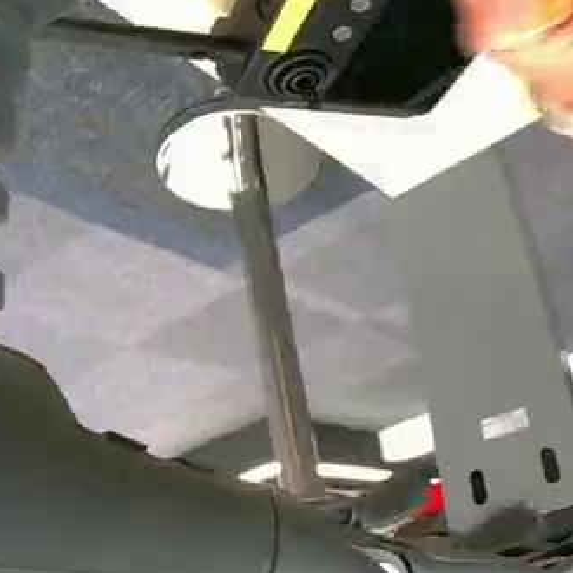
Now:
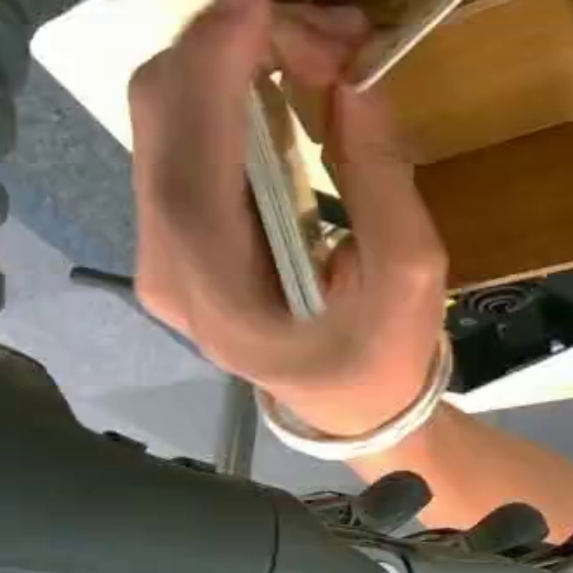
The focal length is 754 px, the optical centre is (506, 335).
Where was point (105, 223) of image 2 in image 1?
[69, 155]
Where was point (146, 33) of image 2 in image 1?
out of view
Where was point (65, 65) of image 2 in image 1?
out of view
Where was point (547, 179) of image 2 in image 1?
out of view
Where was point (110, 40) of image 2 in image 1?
out of view
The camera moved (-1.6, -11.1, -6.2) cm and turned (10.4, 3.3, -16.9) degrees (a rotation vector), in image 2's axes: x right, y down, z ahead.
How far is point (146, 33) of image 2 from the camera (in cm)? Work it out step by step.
In image 1: out of view, so can't triangulate
Depth: about 32.2 cm
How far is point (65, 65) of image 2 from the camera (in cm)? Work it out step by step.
In image 1: out of view, so can't triangulate
Depth: about 33.5 cm
